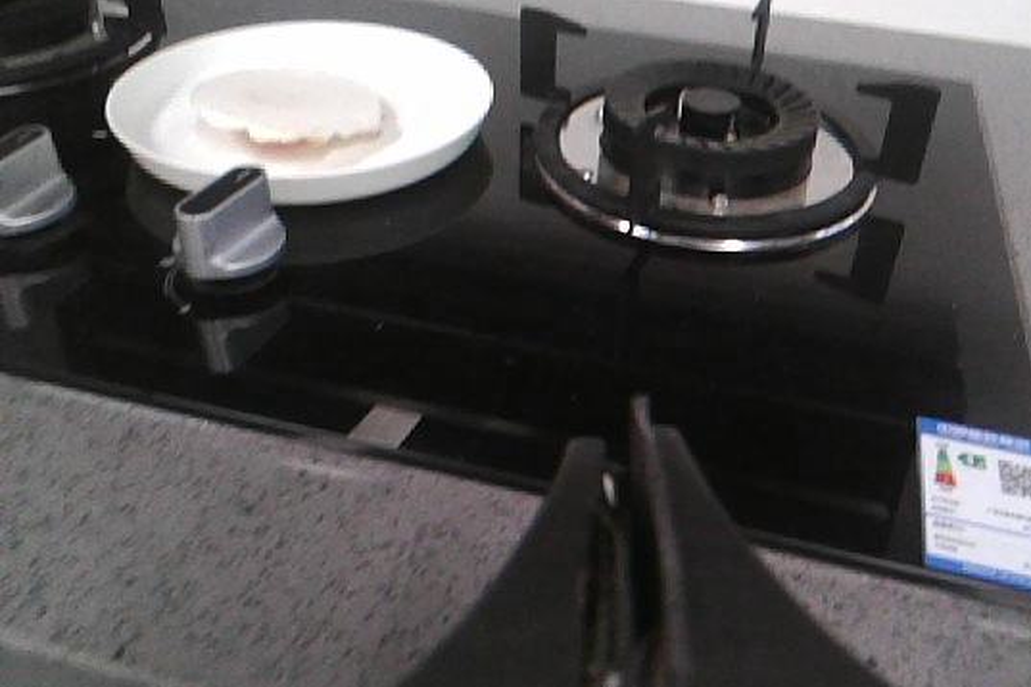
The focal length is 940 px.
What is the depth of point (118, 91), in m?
0.470
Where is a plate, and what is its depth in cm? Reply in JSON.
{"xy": [432, 87], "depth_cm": 52.2}
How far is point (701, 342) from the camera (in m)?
0.368
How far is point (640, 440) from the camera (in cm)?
10.6
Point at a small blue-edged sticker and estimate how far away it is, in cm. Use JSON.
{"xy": [995, 515], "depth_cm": 30.2}
